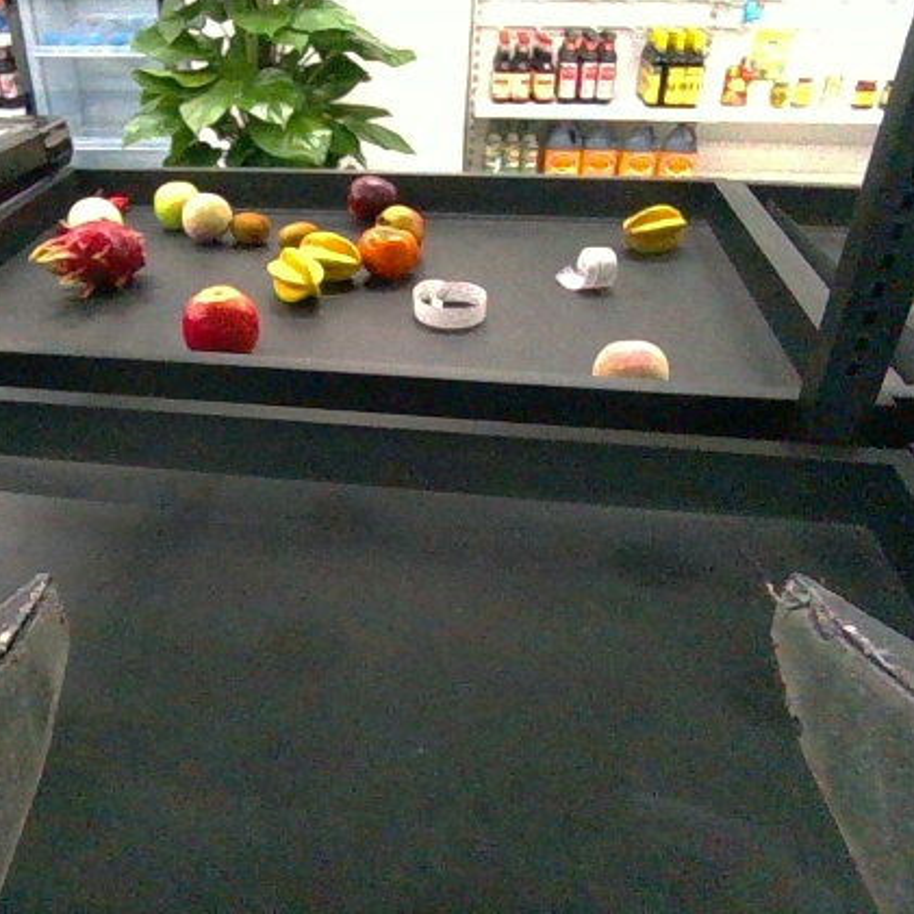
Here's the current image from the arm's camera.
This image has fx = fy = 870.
Edge to edge, the dragon fruit at <100, 252> spans 5 inches.
